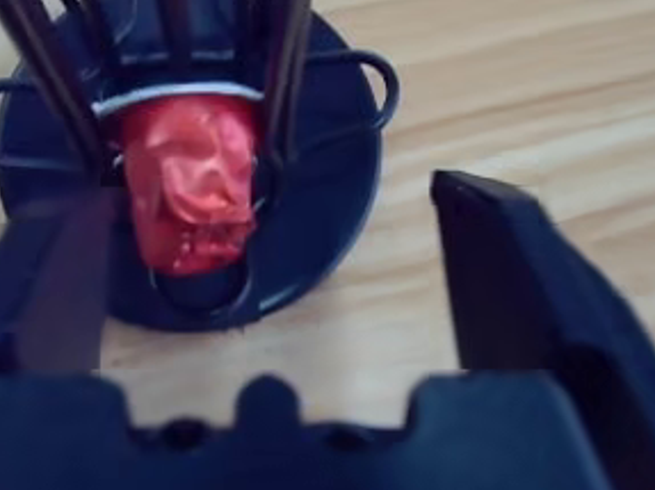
Q1. Determine whether the red capsule is wider than 4 cm.
A1. no

